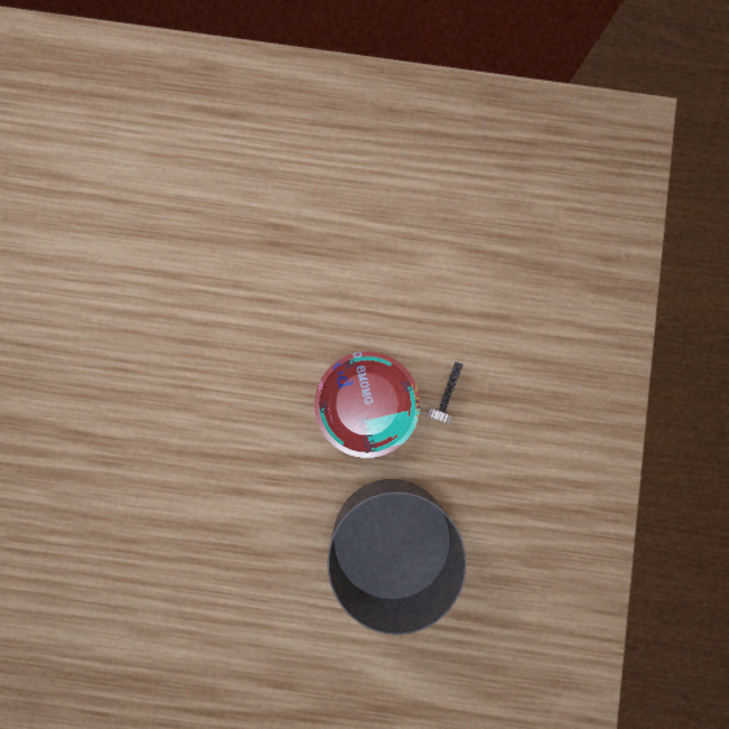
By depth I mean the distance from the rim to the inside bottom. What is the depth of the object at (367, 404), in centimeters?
1.4 centimetres
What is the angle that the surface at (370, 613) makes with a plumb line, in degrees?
0 degrees
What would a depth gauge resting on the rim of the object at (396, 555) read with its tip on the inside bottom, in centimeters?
5.3 centimetres
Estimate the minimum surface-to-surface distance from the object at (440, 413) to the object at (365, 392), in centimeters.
0.9 centimetres
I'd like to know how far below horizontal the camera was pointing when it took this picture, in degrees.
86 degrees
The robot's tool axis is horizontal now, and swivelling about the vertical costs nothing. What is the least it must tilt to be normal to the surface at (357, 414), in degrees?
90 degrees
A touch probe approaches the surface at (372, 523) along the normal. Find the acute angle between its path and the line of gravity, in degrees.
0 degrees
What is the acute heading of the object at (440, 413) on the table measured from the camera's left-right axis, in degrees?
69 degrees
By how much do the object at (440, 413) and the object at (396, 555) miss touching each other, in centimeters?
5.4 centimetres
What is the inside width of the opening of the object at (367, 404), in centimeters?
7.4 centimetres
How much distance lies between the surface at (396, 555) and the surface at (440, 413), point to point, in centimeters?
11.8 centimetres
